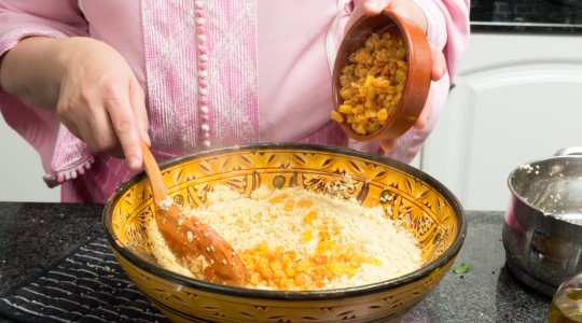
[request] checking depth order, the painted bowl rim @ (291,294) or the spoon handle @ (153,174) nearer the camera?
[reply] The painted bowl rim.
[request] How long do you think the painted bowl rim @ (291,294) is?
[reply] Approximately 0.305 meters.
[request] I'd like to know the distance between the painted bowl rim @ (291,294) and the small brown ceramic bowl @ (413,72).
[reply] Approximately 0.297 meters.
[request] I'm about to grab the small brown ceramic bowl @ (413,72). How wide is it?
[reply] Approximately 0.132 meters.
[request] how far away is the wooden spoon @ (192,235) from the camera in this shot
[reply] Approximately 1.016 meters.
